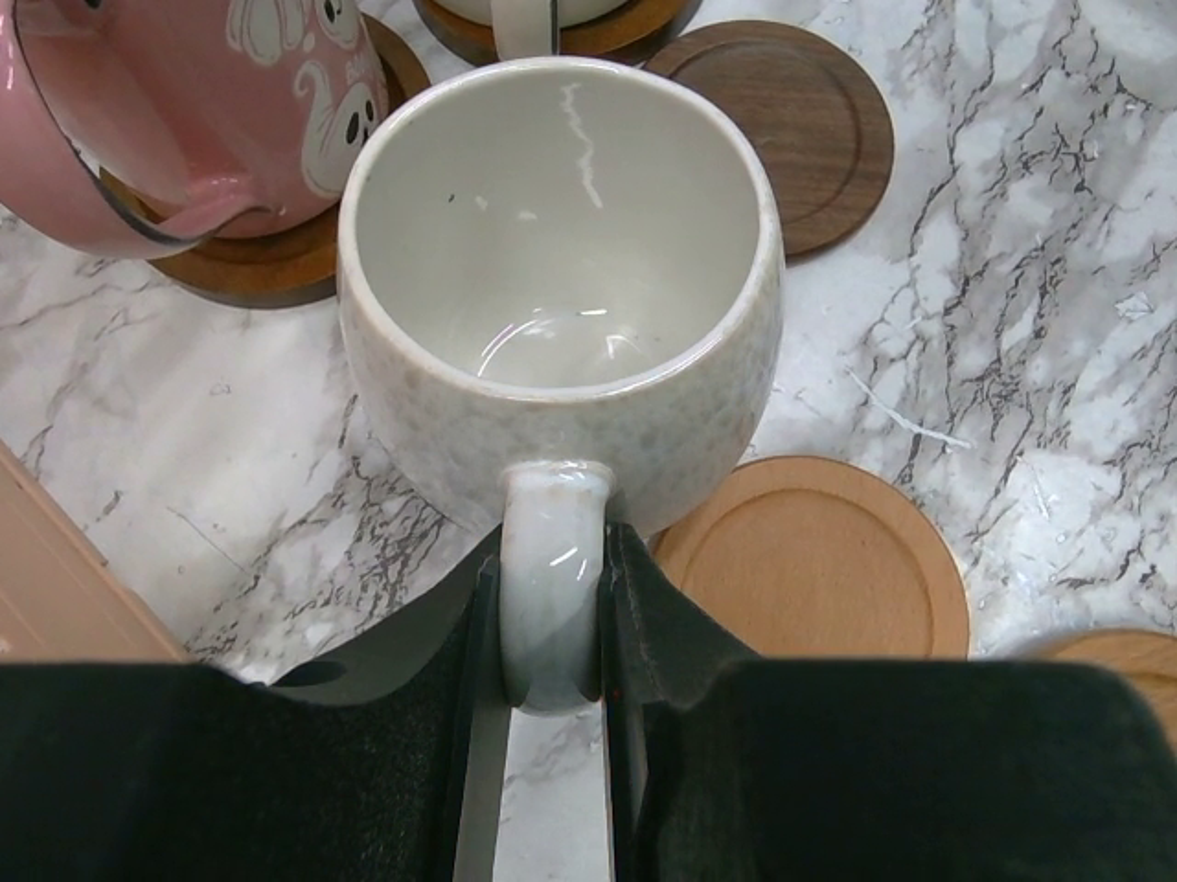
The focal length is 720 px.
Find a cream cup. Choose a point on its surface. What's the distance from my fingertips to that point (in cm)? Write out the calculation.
Where the fingertips would meet: at (560, 540), depth ≈ 14.9 cm
Cream cup: at (561, 276), depth ≈ 17.3 cm
Ahead = object depth - fingertip depth = 17.3 - 14.9 = 2.4 cm
Right of the fingertips ≈ -0.1 cm
Down from the fingertips ≈ -6.0 cm
Distance = √(ahead² + right² + down²) = √(2.4² + (-0.1)² + (-6.0)²) = 6.5 cm
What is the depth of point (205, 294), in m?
0.224
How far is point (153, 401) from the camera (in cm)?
22.2
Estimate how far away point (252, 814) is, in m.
0.043
